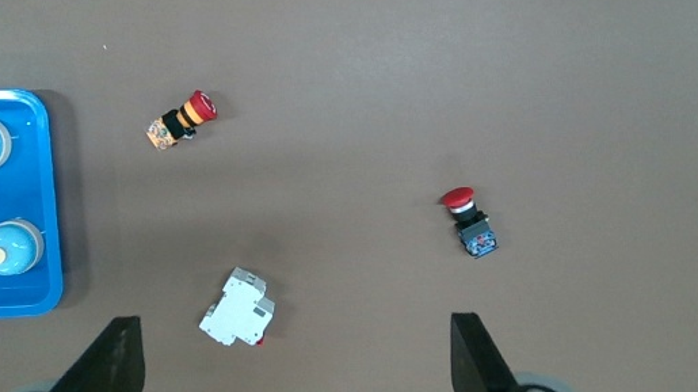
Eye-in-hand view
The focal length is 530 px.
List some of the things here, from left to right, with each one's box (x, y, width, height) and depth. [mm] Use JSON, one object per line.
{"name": "yellow black toy figure", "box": [146, 90, 71, 59], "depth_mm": 595}
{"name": "white toy figure", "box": [199, 267, 75, 79], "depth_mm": 605}
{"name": "blue toy figure", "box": [442, 187, 55, 71], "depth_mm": 607}

